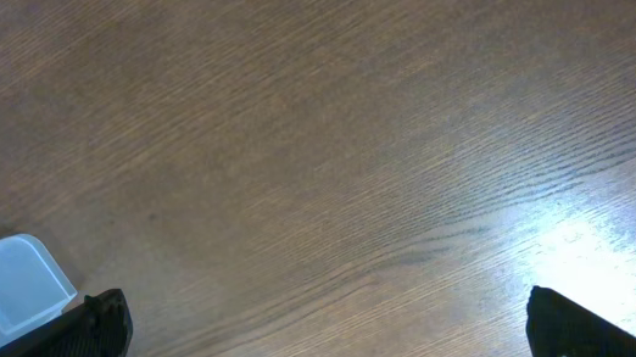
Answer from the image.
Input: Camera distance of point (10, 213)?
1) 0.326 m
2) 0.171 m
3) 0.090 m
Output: 1
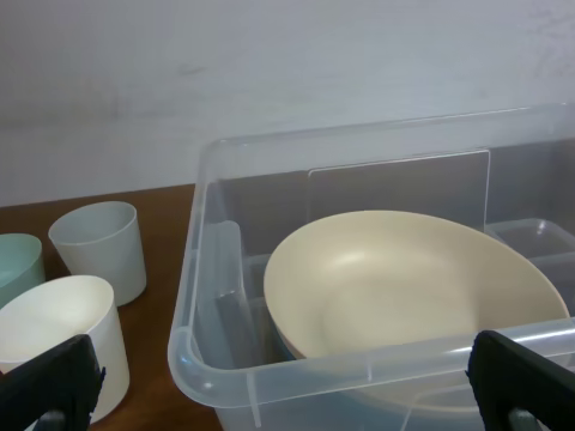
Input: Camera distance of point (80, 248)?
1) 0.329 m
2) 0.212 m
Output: 1
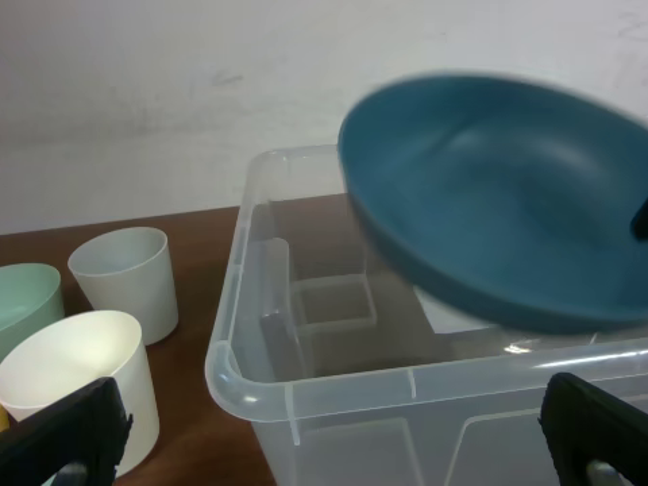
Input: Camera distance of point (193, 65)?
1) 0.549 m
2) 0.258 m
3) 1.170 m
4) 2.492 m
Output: 1
